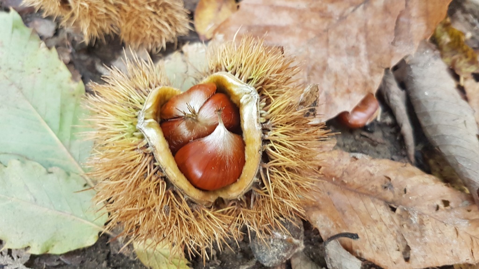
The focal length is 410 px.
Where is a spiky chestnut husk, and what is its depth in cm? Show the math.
Pixel: (174, 204)
Edges: (90, 175), (325, 131)
Size in the image = √((325 − 90)² + (175 − 131)²) = 239 px
Actual size ≈ 8.4 cm
Distance from the camera = focal length × actual size / size in the image = 410 × 8.4 / 239 = 14.4 cm
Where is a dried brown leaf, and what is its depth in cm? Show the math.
Pixel: (399, 110)
Edges: (385, 70), (413, 162)
Size in the image = √((413 − 385)² + (162 − 70)²) = 96 px
Actual size ≈ 4.5 cm
Distance from the camera = focal length × actual size / size in the image = 410 × 4.5 / 96 = 19.2 cm
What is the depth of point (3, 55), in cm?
17.0
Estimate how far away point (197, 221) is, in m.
0.141
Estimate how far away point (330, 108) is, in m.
0.176
